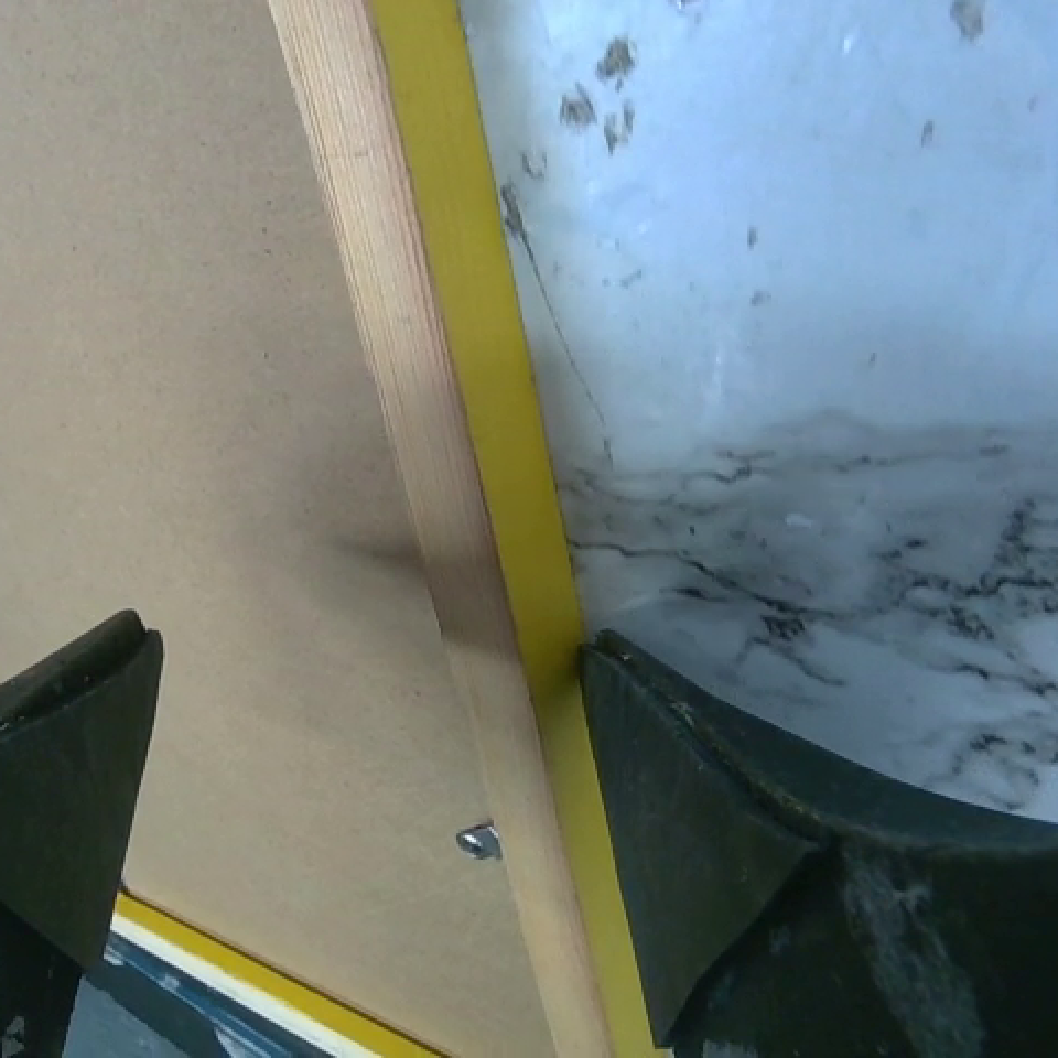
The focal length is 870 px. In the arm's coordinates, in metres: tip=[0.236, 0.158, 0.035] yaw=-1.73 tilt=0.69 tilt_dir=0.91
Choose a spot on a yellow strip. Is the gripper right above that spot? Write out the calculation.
Yellow strip: at (422, 34)
Where the gripper would land: (420, 602)
Gap right in the image ≈ 0.004 m
Gap up in the image ≈ 0.092 m
Image right, in the arm's axes = (cos(yaw), sin(yaw)) = (cos(-1.73), sin(-1.73)) = (-0.159, -0.987)
Image up, in the arm's axes = (-sin(yaw), cos(yaw)) = (0.987, -0.159)
Move = gap right × image right + gap up × image up = 0.004 × (-0.159, -0.987) + 0.092 × (0.987, -0.159) = (0.090, -0.019) m
Target = tip + move = (0.236, 0.158) + (0.090, -0.019) = (0.326, 0.139) m
Length of the move = √(0.090² + (-0.019)²) = 0.092 m
Lined up (within 0.02 m)? 0.092 ≥ 0.02, so no
